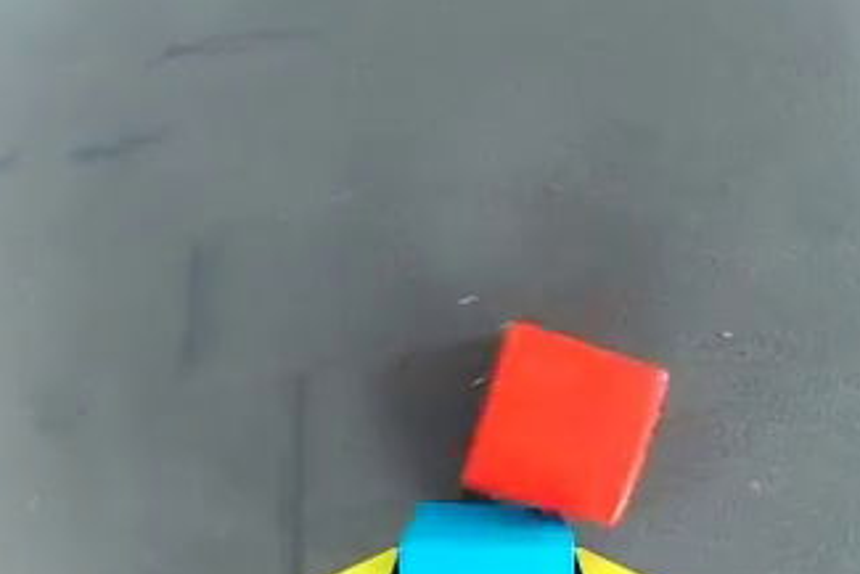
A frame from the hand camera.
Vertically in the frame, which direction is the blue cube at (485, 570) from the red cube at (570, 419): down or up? Down
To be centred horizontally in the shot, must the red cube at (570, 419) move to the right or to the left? Left
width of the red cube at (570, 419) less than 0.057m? Yes
